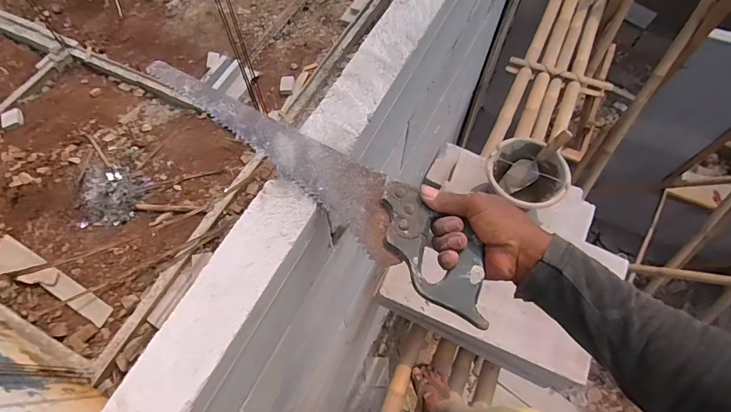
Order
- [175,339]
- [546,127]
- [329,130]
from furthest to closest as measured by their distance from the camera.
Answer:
[546,127] > [329,130] > [175,339]

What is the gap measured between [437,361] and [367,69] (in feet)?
3.749

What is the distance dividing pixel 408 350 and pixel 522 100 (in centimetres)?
126.3

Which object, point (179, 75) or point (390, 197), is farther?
point (179, 75)

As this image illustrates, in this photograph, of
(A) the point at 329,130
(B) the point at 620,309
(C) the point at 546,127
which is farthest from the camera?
(C) the point at 546,127

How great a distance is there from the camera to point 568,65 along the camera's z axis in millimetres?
2037

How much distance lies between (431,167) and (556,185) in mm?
507

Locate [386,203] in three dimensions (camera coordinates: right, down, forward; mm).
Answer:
(23, -3, 427)

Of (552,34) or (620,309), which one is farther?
(552,34)

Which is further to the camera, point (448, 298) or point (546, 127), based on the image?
point (546, 127)

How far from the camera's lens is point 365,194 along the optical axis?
17.44 inches

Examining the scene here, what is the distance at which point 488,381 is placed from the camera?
52.75 inches

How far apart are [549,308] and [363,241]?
0.193 m

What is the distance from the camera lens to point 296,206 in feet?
1.483

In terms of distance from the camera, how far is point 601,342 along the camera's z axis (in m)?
0.345

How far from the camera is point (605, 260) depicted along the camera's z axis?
1312mm

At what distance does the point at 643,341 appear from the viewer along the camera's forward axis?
0.327 metres

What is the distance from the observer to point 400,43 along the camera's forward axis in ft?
1.828

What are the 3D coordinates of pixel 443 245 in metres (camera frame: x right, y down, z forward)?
(0.080, 0.040, 0.397)

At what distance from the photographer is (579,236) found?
1.371 m

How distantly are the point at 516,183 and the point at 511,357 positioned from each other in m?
0.588

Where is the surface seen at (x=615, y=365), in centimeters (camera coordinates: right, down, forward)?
(21.5, 13.7, 34.2)

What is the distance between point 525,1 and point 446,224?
96.51 inches
